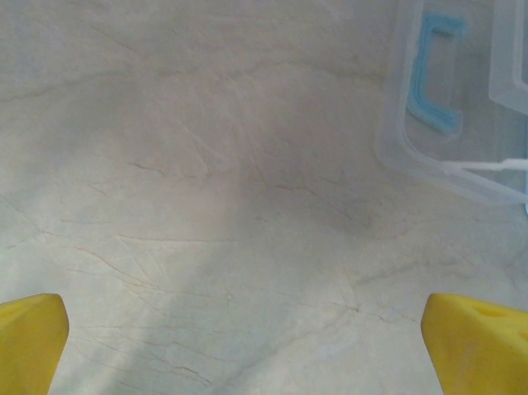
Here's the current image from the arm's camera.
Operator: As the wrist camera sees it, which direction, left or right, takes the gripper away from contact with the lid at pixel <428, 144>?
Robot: left
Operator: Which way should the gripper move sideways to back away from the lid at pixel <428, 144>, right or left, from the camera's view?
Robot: left
